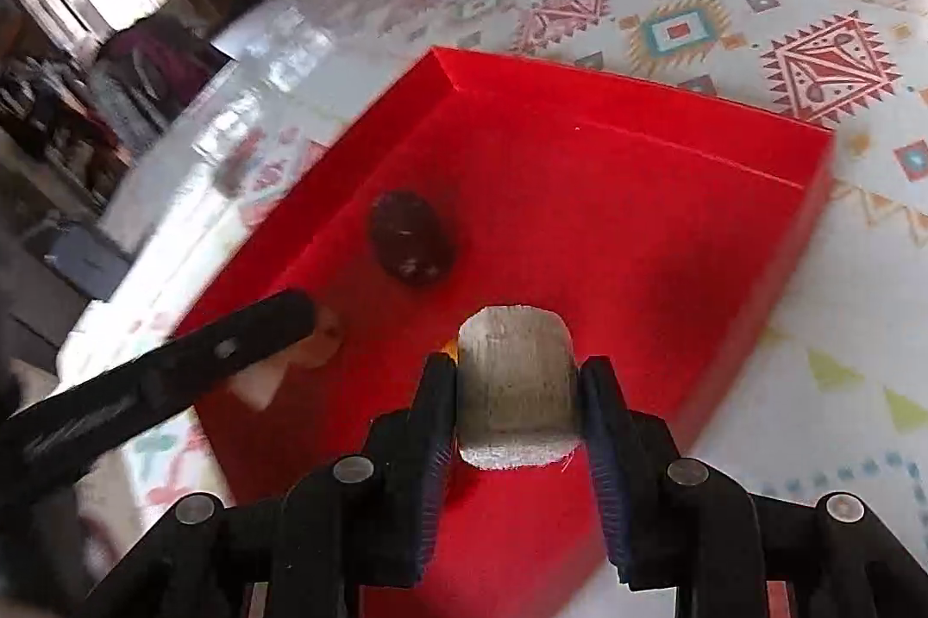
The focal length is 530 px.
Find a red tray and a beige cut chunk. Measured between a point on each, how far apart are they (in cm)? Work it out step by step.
Red tray: at (692, 146), depth ≈ 21.7 cm
Beige cut chunk: at (515, 396), depth ≈ 10.9 cm
Offset across the image ≈ 10.6 cm
Depth offset = 21.7 - 10.9 = 10.8 cm
Straight-line distance = √(offset across the image² + depth offset²) = √(10.6² + 10.8²) = 15.1 cm
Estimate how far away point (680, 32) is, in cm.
28.0
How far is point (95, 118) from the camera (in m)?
2.747
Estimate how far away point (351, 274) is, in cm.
26.0
